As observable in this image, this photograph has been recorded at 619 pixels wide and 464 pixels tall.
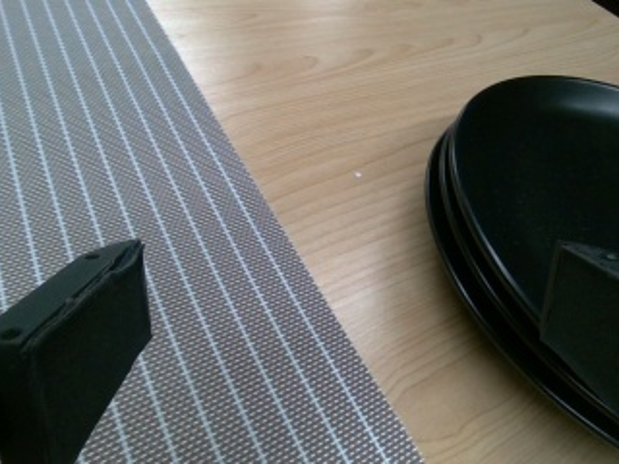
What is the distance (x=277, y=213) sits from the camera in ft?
0.675

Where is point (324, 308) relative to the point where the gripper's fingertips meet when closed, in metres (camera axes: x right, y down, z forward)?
(-0.003, 0.025, 0.066)

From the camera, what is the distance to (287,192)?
215 millimetres

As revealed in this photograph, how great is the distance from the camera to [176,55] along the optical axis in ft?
0.873

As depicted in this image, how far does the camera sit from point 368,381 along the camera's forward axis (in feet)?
0.538

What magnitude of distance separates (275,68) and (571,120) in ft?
0.600

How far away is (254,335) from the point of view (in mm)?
166

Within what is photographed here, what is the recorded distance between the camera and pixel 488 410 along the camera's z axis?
168 mm

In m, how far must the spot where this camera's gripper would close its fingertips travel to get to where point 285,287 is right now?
0.073

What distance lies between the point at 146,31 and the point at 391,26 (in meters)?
0.191

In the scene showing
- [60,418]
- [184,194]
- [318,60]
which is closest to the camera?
[60,418]

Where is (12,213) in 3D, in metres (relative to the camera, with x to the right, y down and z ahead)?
(-0.127, -0.008, 0.178)

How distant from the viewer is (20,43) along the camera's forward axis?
0.801 feet

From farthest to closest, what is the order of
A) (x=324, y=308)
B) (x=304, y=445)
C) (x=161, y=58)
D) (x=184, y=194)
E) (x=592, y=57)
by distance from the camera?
(x=592, y=57), (x=161, y=58), (x=184, y=194), (x=324, y=308), (x=304, y=445)

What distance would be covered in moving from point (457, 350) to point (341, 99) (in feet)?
0.555

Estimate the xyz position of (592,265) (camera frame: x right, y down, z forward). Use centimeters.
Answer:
(5.3, 0.6, 7.9)

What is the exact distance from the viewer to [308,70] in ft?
0.929

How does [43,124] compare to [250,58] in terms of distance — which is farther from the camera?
[250,58]

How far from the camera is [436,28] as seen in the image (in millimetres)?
355

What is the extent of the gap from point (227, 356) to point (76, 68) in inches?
7.62

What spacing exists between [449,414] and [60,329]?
14.8 centimetres

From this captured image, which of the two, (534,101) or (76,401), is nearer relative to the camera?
(76,401)

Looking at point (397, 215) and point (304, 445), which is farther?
point (397, 215)

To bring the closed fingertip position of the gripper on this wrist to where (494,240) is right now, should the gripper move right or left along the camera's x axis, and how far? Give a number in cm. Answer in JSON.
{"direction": "right", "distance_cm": 6.1}

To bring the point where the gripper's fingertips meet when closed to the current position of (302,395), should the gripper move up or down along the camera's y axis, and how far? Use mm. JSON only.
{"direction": "down", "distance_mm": 53}

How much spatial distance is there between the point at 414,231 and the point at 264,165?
86 millimetres

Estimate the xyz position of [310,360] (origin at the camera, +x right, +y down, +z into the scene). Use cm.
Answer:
(0.0, 5.0, 16.4)
